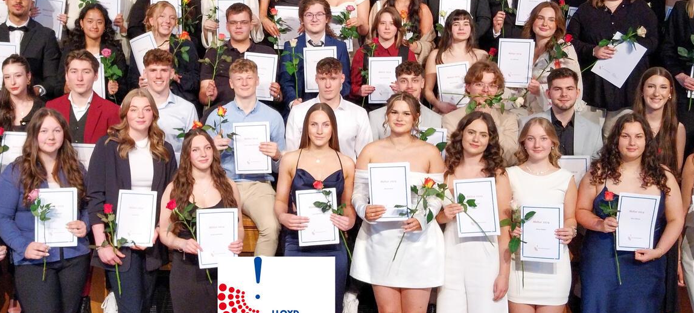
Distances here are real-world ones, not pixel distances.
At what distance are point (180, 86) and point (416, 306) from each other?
2.21 m

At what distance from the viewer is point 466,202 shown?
4.36 m

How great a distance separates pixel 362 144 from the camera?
17.2 feet

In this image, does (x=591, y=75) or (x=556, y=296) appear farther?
(x=591, y=75)

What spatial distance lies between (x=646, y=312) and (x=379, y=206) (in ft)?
4.68

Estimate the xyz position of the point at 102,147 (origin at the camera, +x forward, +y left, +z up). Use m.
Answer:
(4.60, 1.25, 0.04)

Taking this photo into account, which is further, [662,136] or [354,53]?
[354,53]

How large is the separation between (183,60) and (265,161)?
1218mm

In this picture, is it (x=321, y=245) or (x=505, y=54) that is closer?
(x=321, y=245)

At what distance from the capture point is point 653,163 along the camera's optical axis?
457 centimetres

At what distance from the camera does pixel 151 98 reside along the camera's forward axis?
4721 mm

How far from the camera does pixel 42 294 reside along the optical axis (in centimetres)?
445

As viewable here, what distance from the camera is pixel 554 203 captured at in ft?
14.9

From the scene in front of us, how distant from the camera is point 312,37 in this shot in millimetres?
5720

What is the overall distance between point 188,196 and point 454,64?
1869 mm

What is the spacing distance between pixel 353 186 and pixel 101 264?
133 centimetres

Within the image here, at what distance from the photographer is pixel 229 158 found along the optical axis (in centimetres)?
511

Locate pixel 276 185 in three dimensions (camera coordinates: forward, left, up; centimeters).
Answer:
(516, 40, -16)

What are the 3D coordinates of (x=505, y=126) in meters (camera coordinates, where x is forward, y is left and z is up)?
(5.15, -0.89, 0.17)

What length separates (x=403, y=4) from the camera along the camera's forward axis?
6.09m

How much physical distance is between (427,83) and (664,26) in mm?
1532
